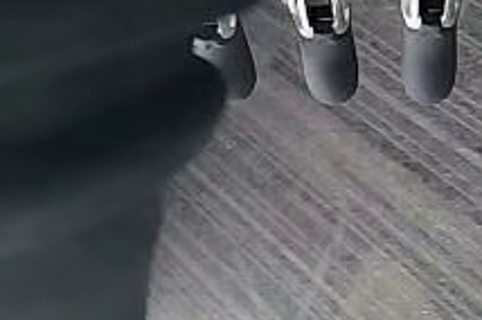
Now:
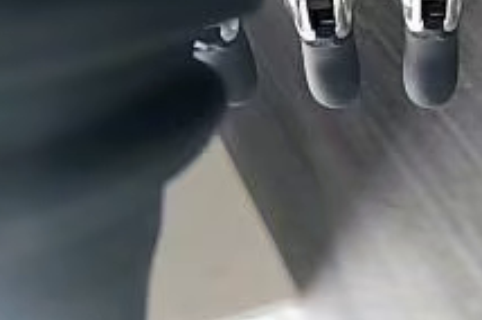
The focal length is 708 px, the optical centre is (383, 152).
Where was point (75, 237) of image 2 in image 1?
on the gripper
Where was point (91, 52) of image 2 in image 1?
on the gripper
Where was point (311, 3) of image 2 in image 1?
on the gripper
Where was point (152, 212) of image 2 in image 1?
on the gripper
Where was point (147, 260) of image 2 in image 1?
on the gripper
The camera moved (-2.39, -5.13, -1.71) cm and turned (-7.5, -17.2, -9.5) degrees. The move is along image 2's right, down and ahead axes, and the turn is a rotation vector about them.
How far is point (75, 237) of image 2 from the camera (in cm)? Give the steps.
Match in image 1: it moves with the camera, so can't triangulate
Depth by eye ~ 6.1 cm
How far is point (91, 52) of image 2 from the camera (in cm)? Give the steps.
Match in image 1: it moves with the camera, so can't triangulate
Depth by eye ~ 5.7 cm
